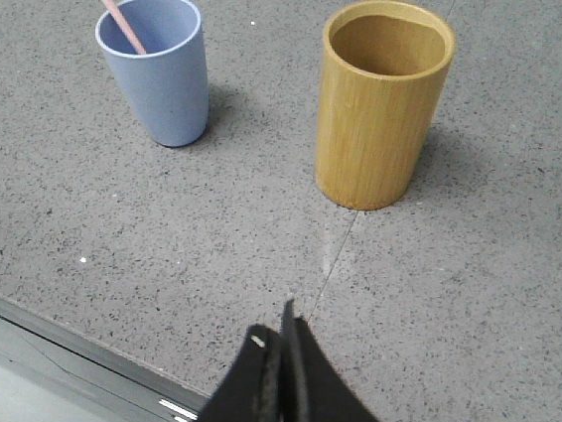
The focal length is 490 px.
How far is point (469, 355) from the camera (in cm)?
32.3
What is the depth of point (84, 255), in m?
0.377
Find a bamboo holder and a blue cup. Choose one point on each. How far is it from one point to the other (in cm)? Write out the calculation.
Bamboo holder: at (388, 50), depth: about 34.9 cm
Blue cup: at (164, 84), depth: about 36.7 cm
Offset across the image: about 16.4 cm
Depth offset = 36.7 - 34.9 = 1.8 cm
Distance = sqrt(offset across the image^2 + depth offset^2) = sqrt(16.4^2 + 1.8^2) = 16.5 cm
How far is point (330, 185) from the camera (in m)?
0.383
